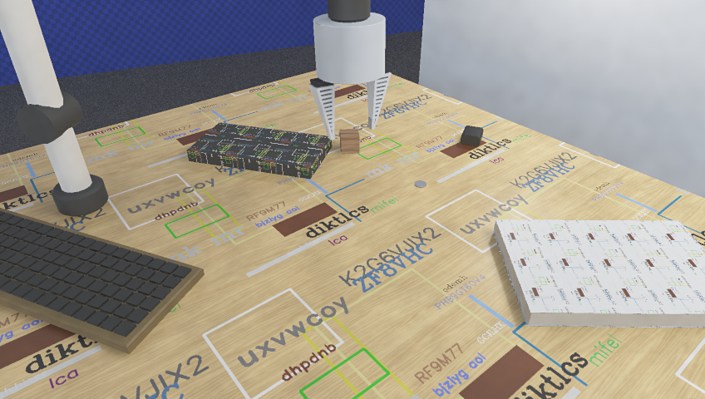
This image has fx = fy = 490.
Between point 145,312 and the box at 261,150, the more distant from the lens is the box at 261,150.
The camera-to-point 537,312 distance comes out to 53 centimetres.
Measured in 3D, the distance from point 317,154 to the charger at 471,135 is 28 centimetres.
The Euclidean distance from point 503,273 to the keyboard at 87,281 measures 50 centimetres.
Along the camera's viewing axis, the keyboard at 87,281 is 58 centimetres out.
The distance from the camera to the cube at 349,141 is 86 centimetres.
